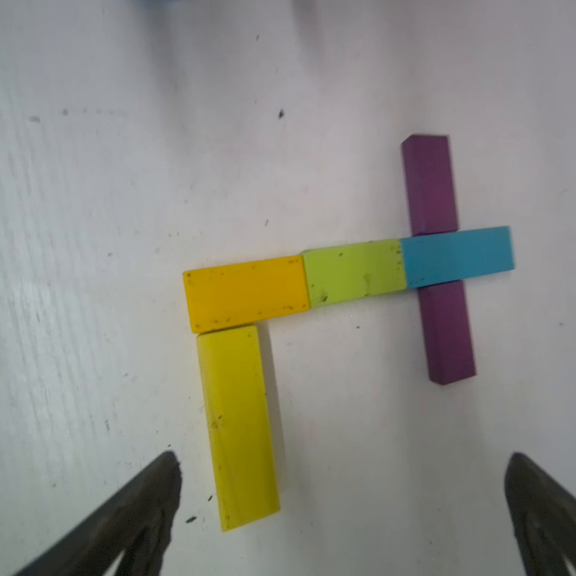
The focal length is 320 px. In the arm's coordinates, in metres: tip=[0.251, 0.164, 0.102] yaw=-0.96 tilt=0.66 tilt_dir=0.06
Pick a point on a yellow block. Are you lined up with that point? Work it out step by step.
Yellow block: at (238, 424)
Where the gripper would land, going straight down: (271, 394)
Gap right in the picture ≈ -0.020 m
Gap up in the picture ≈ -0.009 m
Picture right, in the arm's axes = (cos(yaw), sin(yaw)) = (cos(-0.96), sin(-0.96)) = (0.574, -0.819)
Picture up, in the arm's axes = (-sin(yaw), cos(yaw)) = (0.819, 0.574)
Move = gap right × picture right + gap up × picture up = -0.020 × (0.574, -0.819) + (-0.009) × (0.819, 0.574) = (-0.019, 0.011) m
Target = tip + move = (0.251, 0.164) + (-0.019, 0.011) = (0.232, 0.175) m
Distance to move = √((-0.019)² + 0.011²) = 0.022 m
Lined up (within 0.02 m)? 0.022 ≥ 0.02, so no
